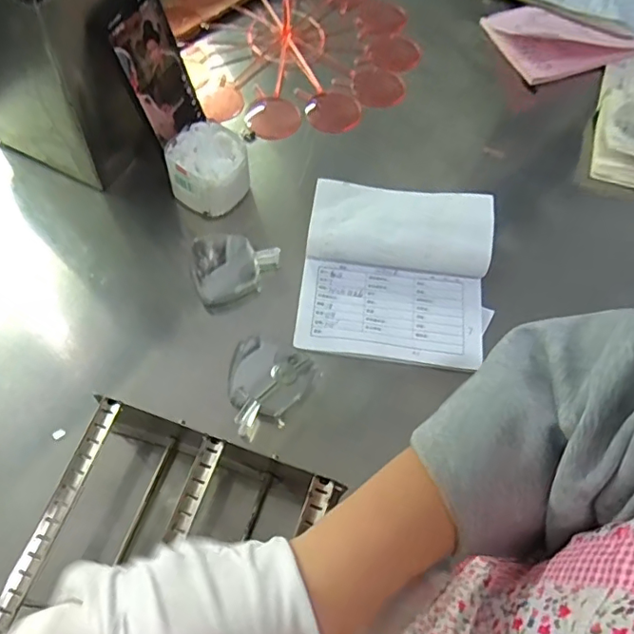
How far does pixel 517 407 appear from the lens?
0.288 m

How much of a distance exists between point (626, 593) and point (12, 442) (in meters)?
0.452

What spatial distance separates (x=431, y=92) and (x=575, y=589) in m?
0.632

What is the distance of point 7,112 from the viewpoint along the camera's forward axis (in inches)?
21.27

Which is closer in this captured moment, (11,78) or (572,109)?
(11,78)

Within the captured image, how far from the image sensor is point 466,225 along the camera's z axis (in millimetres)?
532

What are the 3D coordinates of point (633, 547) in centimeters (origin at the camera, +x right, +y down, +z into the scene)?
(13.1, 9.7, 22.7)

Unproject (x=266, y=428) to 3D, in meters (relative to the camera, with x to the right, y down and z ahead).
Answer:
(-0.045, 0.100, 0.468)

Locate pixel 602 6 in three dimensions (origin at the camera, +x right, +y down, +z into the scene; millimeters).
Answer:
(383, -417, 799)

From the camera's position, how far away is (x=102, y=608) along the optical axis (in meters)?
0.217

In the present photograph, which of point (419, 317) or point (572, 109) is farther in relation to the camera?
point (572, 109)

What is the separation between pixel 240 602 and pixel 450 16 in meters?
0.799

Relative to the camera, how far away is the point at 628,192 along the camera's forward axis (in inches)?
25.71

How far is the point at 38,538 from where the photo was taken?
1.149 feet

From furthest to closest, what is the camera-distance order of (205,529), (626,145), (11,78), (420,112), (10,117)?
(420,112), (626,145), (10,117), (11,78), (205,529)

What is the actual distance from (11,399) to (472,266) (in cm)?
45.0

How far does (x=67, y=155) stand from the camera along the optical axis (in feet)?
1.815

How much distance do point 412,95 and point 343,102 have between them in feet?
0.297

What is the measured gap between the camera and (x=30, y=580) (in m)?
0.337

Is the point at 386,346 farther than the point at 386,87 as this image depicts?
No

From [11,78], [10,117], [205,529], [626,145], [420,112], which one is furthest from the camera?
[420,112]

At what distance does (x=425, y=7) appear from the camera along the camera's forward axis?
0.780 m

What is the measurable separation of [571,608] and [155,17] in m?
0.558
